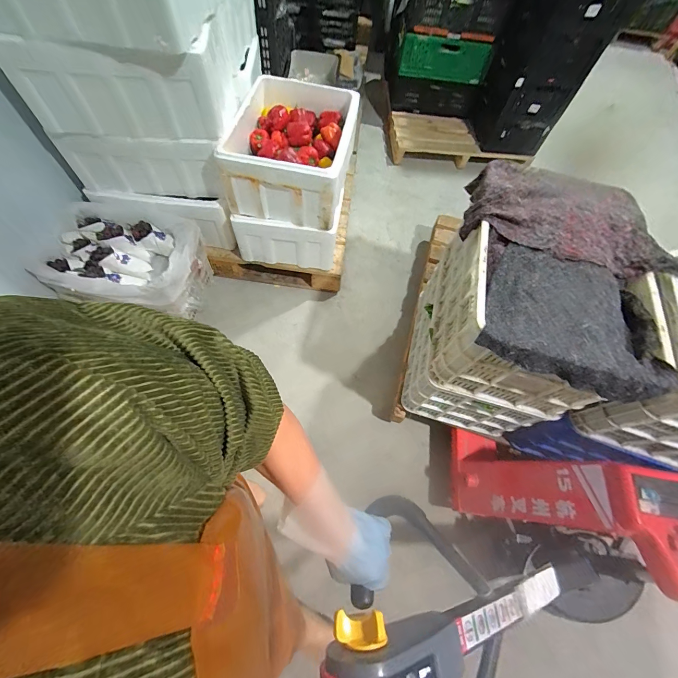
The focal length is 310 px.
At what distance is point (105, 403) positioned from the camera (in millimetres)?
141

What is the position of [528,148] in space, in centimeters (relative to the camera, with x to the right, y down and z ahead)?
(129.1, -129.8, 211.7)

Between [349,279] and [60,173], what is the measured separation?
128.4 centimetres

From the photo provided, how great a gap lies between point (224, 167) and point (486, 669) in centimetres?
151.9

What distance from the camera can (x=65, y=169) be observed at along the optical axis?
1.226 metres

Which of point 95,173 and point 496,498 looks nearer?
point 496,498

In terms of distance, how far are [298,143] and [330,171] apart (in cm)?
40.4

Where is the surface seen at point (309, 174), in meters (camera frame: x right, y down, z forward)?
(-0.108, -0.592, 1.118)

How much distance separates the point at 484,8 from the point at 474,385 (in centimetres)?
232.1

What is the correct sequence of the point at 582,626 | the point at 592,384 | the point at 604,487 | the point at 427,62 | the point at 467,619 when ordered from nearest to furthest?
1. the point at 467,619
2. the point at 592,384
3. the point at 604,487
4. the point at 582,626
5. the point at 427,62

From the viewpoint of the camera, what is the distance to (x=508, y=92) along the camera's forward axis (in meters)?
1.944

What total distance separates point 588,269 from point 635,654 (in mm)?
1369

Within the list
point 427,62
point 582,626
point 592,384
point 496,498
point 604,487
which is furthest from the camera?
point 427,62

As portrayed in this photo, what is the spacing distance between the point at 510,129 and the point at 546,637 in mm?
2727

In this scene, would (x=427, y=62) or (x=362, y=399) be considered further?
(x=427, y=62)

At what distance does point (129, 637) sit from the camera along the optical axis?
14.1cm

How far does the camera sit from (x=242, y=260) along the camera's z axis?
1.554 meters

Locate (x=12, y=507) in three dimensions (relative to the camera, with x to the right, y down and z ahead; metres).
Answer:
(-0.119, 0.062, 0.113)

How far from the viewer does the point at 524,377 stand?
2.518 feet

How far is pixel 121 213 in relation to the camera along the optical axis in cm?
133.5

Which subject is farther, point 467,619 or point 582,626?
point 582,626

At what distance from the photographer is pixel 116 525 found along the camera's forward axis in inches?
5.57

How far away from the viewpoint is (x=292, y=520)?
39.5 cm
